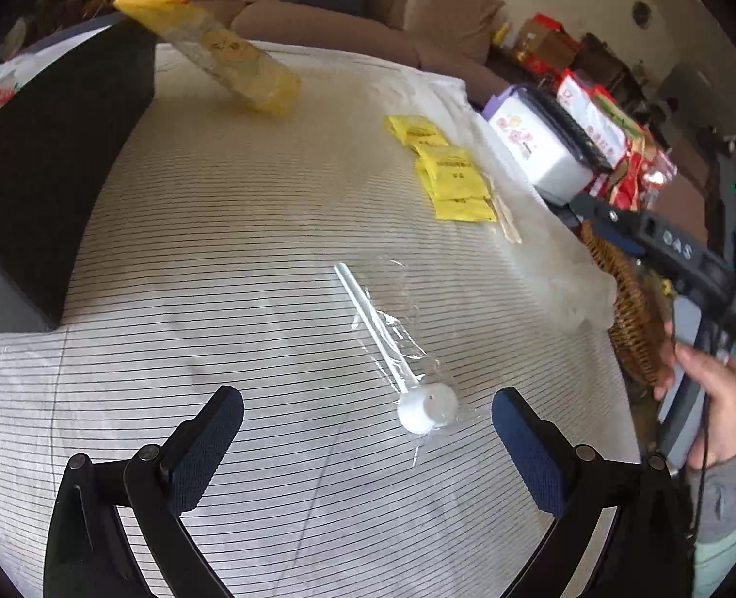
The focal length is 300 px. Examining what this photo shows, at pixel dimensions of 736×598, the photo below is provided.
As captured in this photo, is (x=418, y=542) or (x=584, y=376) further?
(x=584, y=376)

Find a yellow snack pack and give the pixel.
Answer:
(233, 57)

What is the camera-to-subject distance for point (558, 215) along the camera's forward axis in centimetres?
39.9

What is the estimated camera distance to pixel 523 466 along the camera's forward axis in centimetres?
7.6

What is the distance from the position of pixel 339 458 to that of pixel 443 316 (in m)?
0.116

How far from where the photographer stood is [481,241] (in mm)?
265

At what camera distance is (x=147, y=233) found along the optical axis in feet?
0.489

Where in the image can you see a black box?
[54, 150]

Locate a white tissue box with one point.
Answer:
[538, 140]

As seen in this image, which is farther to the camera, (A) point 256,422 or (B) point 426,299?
(B) point 426,299

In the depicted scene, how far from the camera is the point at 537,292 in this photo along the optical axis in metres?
0.252

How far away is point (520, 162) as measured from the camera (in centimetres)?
37.0

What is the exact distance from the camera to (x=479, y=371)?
7.52 inches

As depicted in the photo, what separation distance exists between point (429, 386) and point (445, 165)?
0.205m

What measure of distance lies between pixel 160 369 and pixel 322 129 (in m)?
0.254

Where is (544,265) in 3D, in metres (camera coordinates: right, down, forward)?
(0.165, -0.032, 0.244)

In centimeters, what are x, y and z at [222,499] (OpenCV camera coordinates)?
(-6.7, 9.2, 10.3)

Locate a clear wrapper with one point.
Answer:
(420, 402)

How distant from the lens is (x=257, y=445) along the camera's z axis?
4.83 inches

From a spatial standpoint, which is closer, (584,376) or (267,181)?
(267,181)

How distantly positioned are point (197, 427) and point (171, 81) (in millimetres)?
389
